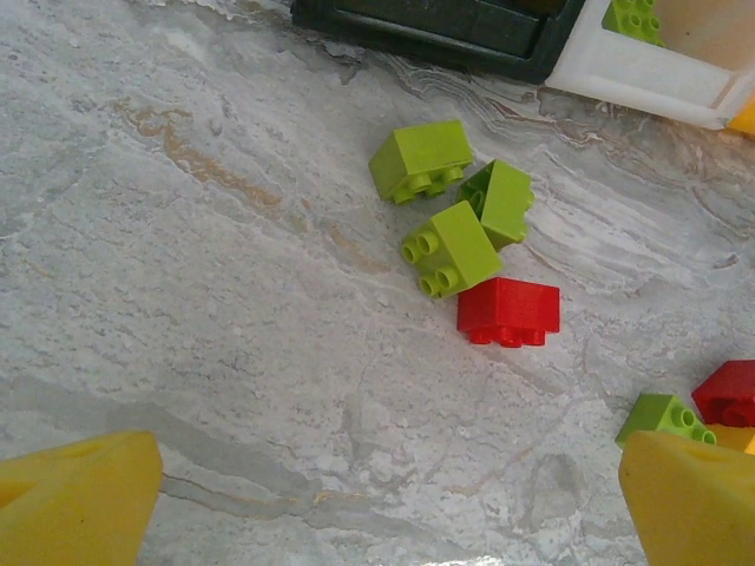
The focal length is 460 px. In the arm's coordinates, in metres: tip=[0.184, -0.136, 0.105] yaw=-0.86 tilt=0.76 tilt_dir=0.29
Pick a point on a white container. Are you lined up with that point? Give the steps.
White container: pixel (698, 81)
Going straight down, the gripper lands at: (301, 427)
Error right in the image ≈ 0.191 m
Error up in the image ≈ 0.170 m
Image right, in the arm's axes = (cos(yaw), sin(yaw)) = (cos(-0.86), sin(-0.86)) = (0.652, -0.758)
Image up, in the arm's axes = (-sin(yaw), cos(yaw)) = (0.758, 0.652)
Move = error right × image right + error up × image up = 0.191 × (0.652, -0.758) + 0.170 × (0.758, 0.652) = (0.253, -0.034) m
Target = tip + move = (0.184, -0.136) + (0.253, -0.034) = (0.437, -0.170) m
Length of the move = √(0.253² + (-0.034)²) = 0.255 m
Lined up (within 0.02 m)? 0.255 ≥ 0.02, so no
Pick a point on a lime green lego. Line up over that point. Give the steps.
Lime green lego: pixel (420, 159)
Going straight down, the gripper lands at: (301, 427)
Error right in the image ≈ 0.036 m
Error up in the image ≈ 0.102 m
Image right, in the arm's axes = (cos(yaw), sin(yaw)) = (cos(-0.86), sin(-0.86)) = (0.652, -0.758)
Image up, in the arm's axes = (-sin(yaw), cos(yaw)) = (0.758, 0.652)
Move = error right × image right + error up × image up = 0.036 × (0.652, -0.758) + 0.102 × (0.758, 0.652) = (0.101, 0.039) m
Target = tip + move = (0.184, -0.136) + (0.101, 0.039) = (0.285, -0.097) m
Length of the move = √(0.101² + 0.039²) = 0.108 m
Lined up before moving (within 0.02 m)? 0.108 ≥ 0.02, so no
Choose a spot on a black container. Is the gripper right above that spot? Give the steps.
Black container: pixel (512, 38)
Going straight down, the gripper lands at: (301, 427)
Error right in the image ≈ 0.078 m
Error up in the image ≈ 0.165 m
Image right, in the arm's axes = (cos(yaw), sin(yaw)) = (cos(-0.86), sin(-0.86)) = (0.652, -0.758)
Image up, in the arm's axes = (-sin(yaw), cos(yaw)) = (0.758, 0.652)
Move = error right × image right + error up × image up = 0.078 × (0.652, -0.758) + 0.165 × (0.758, 0.652) = (0.176, 0.048) m
Target = tip + move = (0.184, -0.136) + (0.176, 0.048) = (0.360, -0.088) m
Length of the move = √(0.176² + 0.048²) = 0.182 m
Lined up (within 0.02 m)? 0.182 ≥ 0.02, so no
